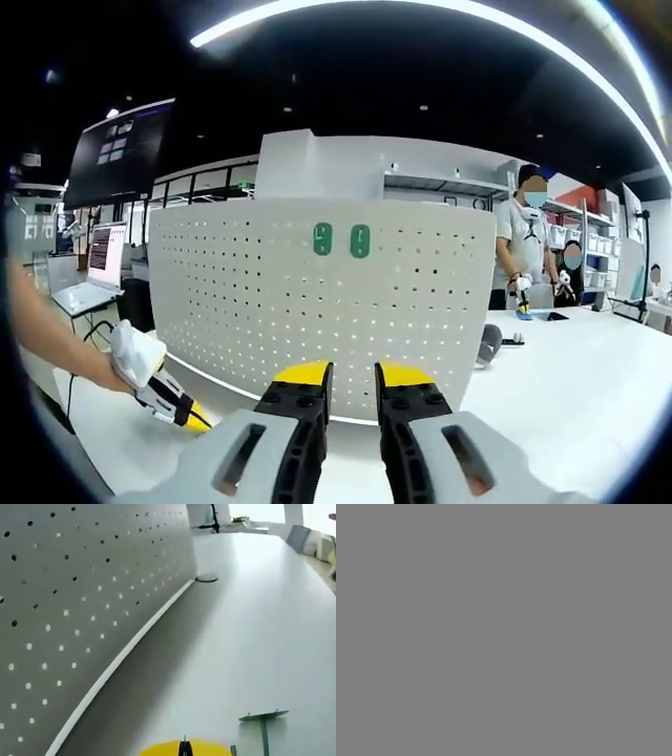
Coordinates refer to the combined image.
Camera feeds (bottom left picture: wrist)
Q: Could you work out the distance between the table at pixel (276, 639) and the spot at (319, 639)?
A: about 7.2 centimeters
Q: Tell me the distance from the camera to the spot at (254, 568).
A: about 44.7 centimeters
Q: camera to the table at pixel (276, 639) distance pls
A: about 19.7 centimeters
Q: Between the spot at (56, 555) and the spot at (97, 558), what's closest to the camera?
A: the spot at (56, 555)
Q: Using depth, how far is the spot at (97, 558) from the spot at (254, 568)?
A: about 44.1 centimeters
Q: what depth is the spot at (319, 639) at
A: about 17.6 centimeters
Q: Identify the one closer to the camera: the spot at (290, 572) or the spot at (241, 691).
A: the spot at (241, 691)
